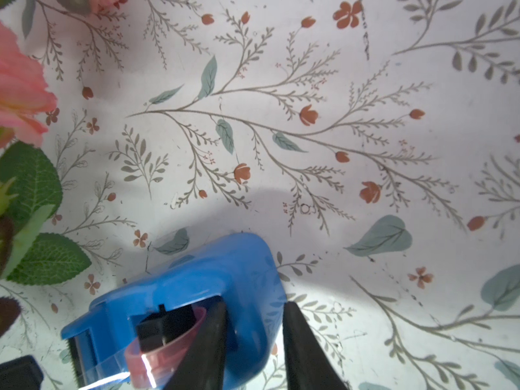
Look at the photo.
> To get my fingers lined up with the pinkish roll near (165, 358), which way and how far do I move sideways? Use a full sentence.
The lateral move that lines the hand up with the pinkish roll near (165, 358) is 3.5 centimeters to the left.
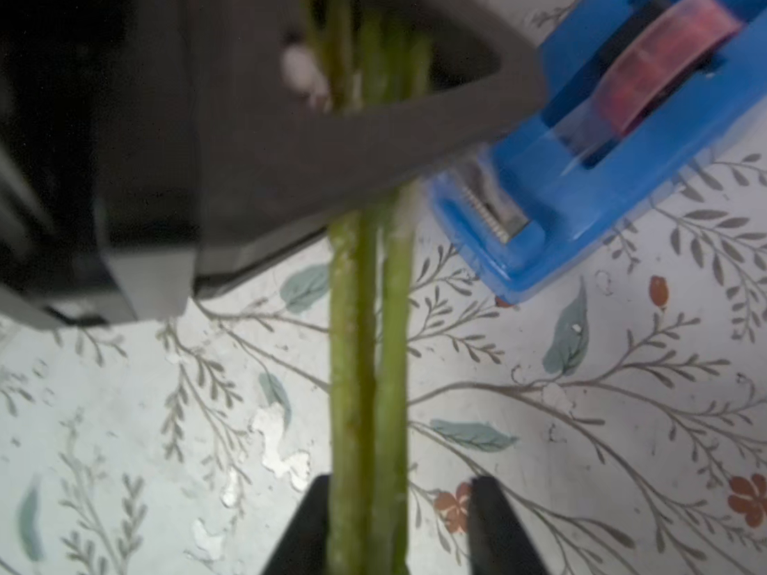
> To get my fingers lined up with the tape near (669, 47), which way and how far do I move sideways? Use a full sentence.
The lateral move that lines the hand up with the tape near (669, 47) is 6.6 centimeters to the right.
